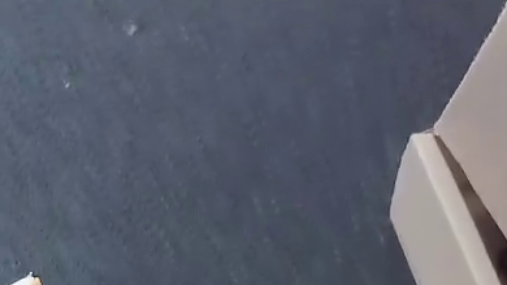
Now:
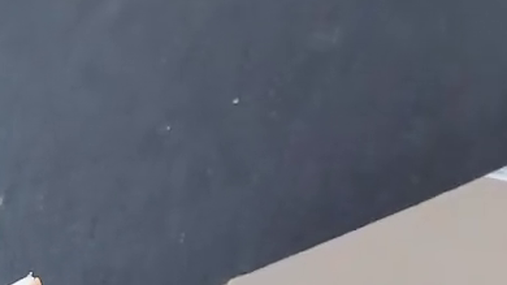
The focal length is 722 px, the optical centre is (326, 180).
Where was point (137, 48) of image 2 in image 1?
out of view
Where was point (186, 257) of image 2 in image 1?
[358, 106]
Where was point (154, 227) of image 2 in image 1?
[322, 70]
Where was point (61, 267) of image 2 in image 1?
[202, 104]
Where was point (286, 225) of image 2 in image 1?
hidden
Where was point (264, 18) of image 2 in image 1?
out of view
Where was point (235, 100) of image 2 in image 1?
out of view
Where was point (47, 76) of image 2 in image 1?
out of view
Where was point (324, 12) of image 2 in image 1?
out of view
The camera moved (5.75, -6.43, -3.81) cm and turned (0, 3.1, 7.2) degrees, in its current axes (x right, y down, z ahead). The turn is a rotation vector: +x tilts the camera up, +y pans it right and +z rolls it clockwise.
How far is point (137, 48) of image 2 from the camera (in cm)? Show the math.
In image 1: out of view, so can't triangulate
Estimated depth ≈ 35.4 cm
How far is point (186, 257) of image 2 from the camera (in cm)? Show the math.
In image 1: (358, 106)
Lens distortion: small
Without the rotation = (358, 106) rotated by (0, -3.1, -7.2) degrees = (309, 105)
Shift in y = 105 - 257 = -152 px
Pixels from centre = 105 - 180 = -75 px
Depth = (focal length * move down - pixels from centre * move ahead) / shift = (722 * (-6.43) - (-75) * (-3.81)) / (-152) = (-4642.46 - 285.75) / (-152) = -4928.21 / (-152) = 32.4 cm
